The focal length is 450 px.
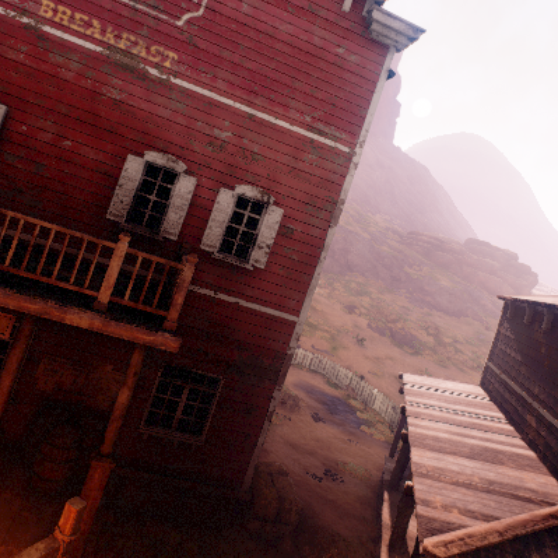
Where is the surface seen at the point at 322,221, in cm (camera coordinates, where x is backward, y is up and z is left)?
(-1010, 136, -96)

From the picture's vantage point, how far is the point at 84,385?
30.9 ft

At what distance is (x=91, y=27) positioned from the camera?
26.8 ft

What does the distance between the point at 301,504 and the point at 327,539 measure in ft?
5.00

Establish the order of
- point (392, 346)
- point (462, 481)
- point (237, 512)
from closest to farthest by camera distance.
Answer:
point (462, 481) → point (237, 512) → point (392, 346)

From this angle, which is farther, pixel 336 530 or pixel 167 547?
pixel 336 530

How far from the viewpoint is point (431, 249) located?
55.3 metres

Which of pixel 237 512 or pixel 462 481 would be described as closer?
pixel 462 481

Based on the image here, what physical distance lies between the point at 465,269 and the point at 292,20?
49.1 meters

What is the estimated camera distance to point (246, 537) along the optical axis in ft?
35.5

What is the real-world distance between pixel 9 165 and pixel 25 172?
328mm

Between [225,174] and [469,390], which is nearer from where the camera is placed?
[225,174]

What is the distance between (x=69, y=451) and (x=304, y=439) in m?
10.4

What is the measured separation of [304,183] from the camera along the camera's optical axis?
9.82 m

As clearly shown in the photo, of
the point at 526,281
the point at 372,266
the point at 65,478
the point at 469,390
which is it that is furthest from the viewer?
the point at 526,281

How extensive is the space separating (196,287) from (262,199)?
7.77ft

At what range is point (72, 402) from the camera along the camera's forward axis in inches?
371

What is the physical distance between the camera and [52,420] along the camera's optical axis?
8.72 m

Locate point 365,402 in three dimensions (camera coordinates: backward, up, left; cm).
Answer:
(-2421, -608, -438)

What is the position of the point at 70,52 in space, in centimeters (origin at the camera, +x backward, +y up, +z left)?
(-817, 450, 413)

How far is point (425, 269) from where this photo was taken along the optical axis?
51055 millimetres

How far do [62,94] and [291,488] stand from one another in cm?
1039

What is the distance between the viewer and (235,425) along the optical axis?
34.2 ft
